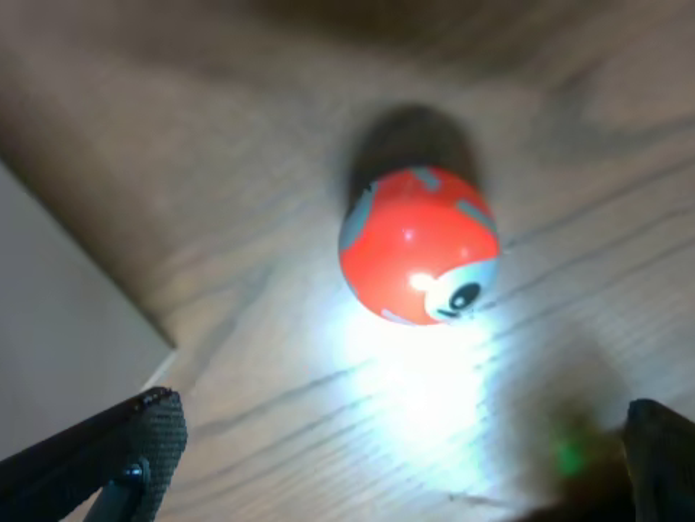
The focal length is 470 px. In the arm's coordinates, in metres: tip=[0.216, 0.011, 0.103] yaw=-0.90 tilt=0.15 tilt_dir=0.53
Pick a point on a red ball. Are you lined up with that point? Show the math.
Red ball: at (419, 242)
Where the gripper would land: (396, 304)
Gap right in the picture ~ 0.007 m
Gap up in the picture ~ 0.022 m
Picture right, in the arm's axes = (cos(yaw), sin(yaw)) = (cos(-0.90), sin(-0.90)) = (0.622, -0.783)
Picture up, in the arm's axes = (-sin(yaw), cos(yaw)) = (0.783, 0.622)
Move = gap right * picture right + gap up * picture up = 0.007 * (0.622, -0.783) + 0.022 * (0.783, 0.622) = (0.022, 0.008) m
New position = tip + move = (0.216, 0.011) + (0.022, 0.008) = (0.238, 0.019) m
Distance to move = sqrt(0.022**2 + 0.008**2) = 0.023 m
Lined up (within 0.02 m)? 0.023 >= 0.02, so no
